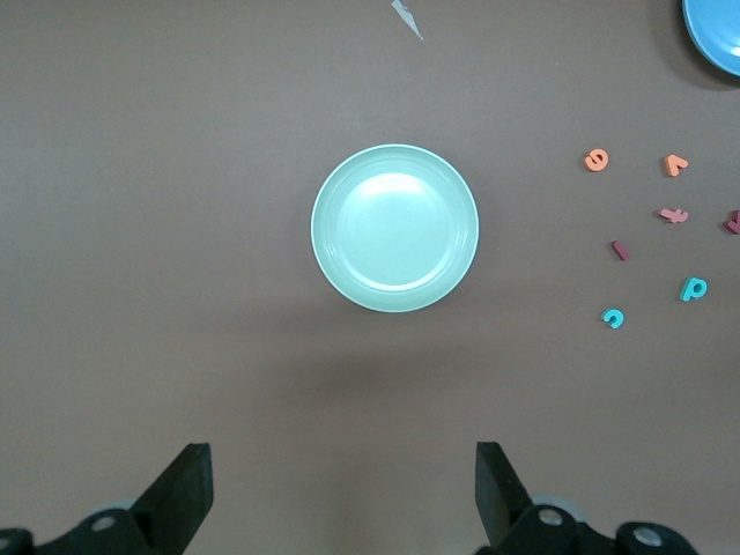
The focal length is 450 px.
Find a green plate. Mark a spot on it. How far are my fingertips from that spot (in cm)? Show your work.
Where the fingertips would meet: pixel (345, 452), depth: about 16.4 cm
Green plate: pixel (394, 220), depth: about 54.3 cm
Ahead = object depth - fingertip depth = 54.3 - 16.4 = 37.9 cm
Right of the fingertips: about 3.6 cm
Down from the fingertips: about -13.8 cm
Straight-line distance = sqrt(ahead^2 + right^2 + down^2) = sqrt(37.9^2 + 3.6^2 + (-13.8)^2) = 40.5 cm
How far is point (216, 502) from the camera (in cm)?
60.6
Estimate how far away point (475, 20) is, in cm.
51.3
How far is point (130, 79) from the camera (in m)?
0.52
